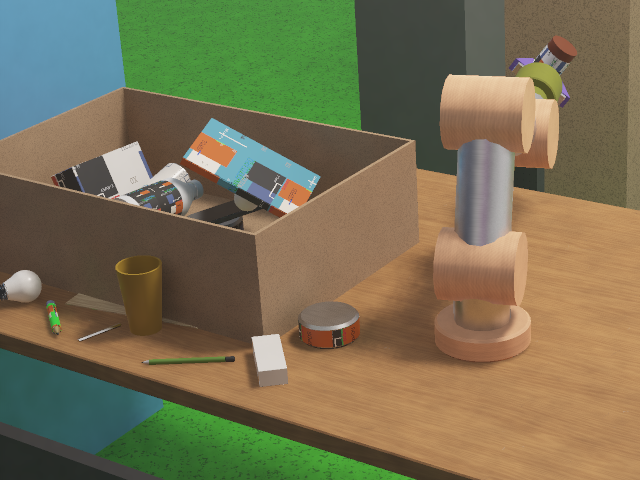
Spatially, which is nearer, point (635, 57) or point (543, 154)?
point (543, 154)

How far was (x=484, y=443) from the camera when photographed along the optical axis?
1.902 metres

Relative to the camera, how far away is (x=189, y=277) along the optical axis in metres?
2.202

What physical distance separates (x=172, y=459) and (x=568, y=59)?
49.54 inches

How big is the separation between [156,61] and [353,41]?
72.9 cm

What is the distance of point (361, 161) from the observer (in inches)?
96.74

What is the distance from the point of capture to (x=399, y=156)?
235.8cm

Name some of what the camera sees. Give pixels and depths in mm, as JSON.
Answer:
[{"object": "book", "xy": [249, 169], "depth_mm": 2385}, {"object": "block", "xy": [269, 360], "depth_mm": 2080}]

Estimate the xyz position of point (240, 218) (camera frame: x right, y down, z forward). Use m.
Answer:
(-0.127, -0.034, 2.494)

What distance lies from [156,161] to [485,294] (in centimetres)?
86.2

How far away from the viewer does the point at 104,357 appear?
2.167 metres

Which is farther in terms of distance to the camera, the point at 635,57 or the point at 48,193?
the point at 635,57

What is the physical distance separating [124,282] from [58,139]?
0.505 metres

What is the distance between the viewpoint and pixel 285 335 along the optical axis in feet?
7.199

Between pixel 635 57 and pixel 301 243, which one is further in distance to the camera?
pixel 635 57

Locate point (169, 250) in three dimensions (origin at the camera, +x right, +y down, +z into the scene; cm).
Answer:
(-21.2, 1.5, 220.5)

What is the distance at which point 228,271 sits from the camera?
2.151 m

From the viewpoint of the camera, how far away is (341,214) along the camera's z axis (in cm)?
225.9
